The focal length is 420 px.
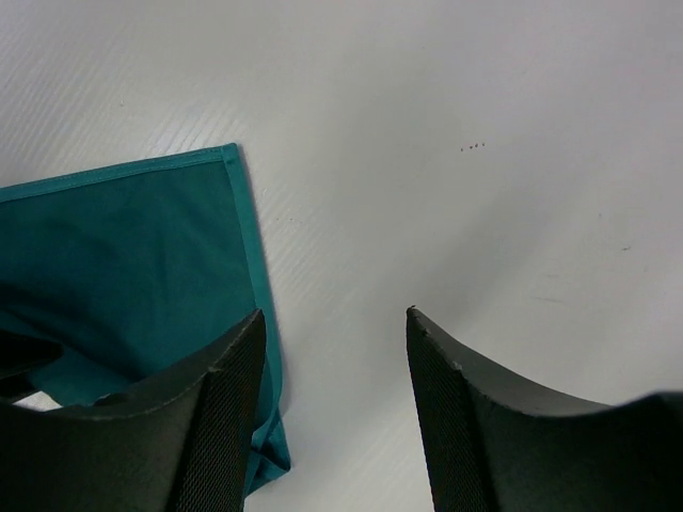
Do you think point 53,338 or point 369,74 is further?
point 53,338

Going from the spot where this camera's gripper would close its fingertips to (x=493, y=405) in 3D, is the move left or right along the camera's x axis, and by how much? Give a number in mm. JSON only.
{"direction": "right", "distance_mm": 27}

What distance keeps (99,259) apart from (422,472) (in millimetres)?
232

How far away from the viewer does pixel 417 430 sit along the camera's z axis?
0.824 ft

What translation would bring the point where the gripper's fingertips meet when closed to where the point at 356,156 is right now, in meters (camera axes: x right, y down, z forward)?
(0.012, -0.077, 0.083)

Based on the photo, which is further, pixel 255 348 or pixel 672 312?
pixel 672 312

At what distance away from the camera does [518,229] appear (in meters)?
0.23

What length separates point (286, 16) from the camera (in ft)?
0.73

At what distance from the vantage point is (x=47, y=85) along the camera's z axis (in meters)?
0.23

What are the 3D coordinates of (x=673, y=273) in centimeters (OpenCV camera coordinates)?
(19.1, 0.9, 23.5)

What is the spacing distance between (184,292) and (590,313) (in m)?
0.24

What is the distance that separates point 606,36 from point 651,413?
25.2 cm

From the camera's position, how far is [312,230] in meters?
0.24

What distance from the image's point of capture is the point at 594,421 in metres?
0.04

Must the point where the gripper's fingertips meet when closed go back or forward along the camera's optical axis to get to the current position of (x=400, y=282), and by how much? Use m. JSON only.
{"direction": "forward", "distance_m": 0.091}

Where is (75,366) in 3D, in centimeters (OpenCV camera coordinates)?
(-15.7, 6.5, 24.5)

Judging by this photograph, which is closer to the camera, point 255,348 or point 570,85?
point 255,348

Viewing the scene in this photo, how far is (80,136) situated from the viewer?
23.5 centimetres

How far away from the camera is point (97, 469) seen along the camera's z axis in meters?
0.05

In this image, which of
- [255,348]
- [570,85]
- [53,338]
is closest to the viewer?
[255,348]

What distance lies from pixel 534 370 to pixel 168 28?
28.4cm

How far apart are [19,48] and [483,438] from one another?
0.971ft

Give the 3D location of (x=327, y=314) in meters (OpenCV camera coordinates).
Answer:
(-0.007, 0.033, 0.244)

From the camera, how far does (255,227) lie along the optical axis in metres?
0.24

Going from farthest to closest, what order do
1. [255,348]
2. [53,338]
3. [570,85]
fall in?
1. [53,338]
2. [570,85]
3. [255,348]

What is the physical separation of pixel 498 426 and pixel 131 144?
0.24m

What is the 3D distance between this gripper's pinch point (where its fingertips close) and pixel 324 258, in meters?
0.09
